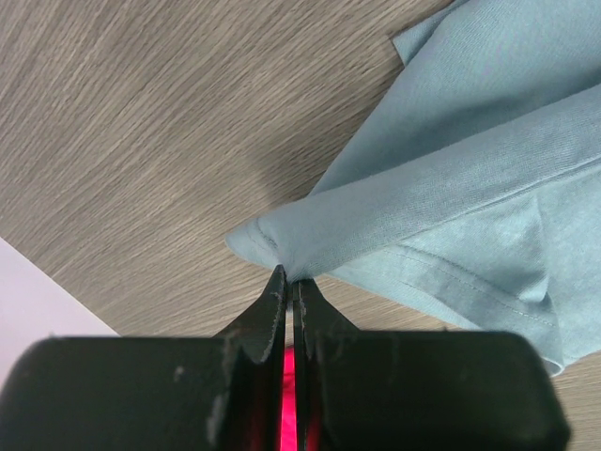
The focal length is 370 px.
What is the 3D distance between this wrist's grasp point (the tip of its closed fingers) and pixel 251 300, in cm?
12.6

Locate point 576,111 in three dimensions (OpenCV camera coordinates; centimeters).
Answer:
(10.6, -4.5, 14.0)

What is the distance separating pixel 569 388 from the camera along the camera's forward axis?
0.25 m

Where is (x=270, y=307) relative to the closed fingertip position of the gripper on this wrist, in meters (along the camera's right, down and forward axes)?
(-0.005, 0.003, -0.050)

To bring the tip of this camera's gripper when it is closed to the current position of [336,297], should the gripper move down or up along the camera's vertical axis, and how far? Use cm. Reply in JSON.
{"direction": "down", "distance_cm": 2.8}

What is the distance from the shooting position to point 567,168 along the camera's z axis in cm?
14.4

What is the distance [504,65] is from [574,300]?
131 mm

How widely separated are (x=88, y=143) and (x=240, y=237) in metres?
0.11

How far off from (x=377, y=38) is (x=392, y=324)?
175 millimetres

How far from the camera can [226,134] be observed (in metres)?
0.20

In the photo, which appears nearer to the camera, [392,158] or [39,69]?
[392,158]

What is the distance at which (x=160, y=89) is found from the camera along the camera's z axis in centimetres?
19.0

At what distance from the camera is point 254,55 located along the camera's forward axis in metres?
0.17

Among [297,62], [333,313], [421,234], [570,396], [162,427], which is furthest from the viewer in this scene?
[570,396]

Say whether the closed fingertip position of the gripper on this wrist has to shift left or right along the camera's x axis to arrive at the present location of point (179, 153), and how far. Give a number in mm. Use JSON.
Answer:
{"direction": "left", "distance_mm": 66}

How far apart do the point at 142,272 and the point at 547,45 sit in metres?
0.27

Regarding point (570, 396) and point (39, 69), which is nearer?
point (39, 69)

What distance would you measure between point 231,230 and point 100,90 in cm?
10.6

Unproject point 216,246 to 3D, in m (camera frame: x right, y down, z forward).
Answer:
(-0.056, 0.013, 0.244)

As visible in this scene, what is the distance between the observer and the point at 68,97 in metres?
0.20

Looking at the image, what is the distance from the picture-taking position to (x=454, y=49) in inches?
5.79

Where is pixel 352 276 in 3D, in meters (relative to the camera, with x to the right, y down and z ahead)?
(0.031, 0.030, 0.225)

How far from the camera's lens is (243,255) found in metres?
0.23

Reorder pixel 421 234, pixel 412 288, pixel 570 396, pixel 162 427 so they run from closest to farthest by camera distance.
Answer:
1. pixel 162 427
2. pixel 421 234
3. pixel 412 288
4. pixel 570 396

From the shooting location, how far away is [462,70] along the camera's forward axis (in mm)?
151
